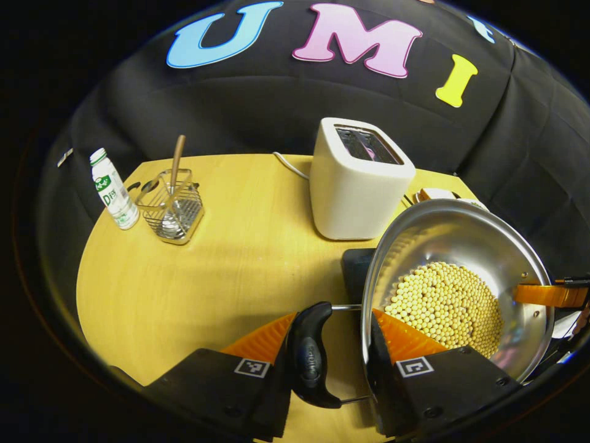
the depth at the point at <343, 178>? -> 242mm
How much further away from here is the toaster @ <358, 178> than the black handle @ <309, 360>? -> 156mm
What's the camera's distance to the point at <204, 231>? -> 338mm
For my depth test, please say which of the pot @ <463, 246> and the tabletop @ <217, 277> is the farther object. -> the tabletop
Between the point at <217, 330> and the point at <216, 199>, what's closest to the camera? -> the point at <217, 330>
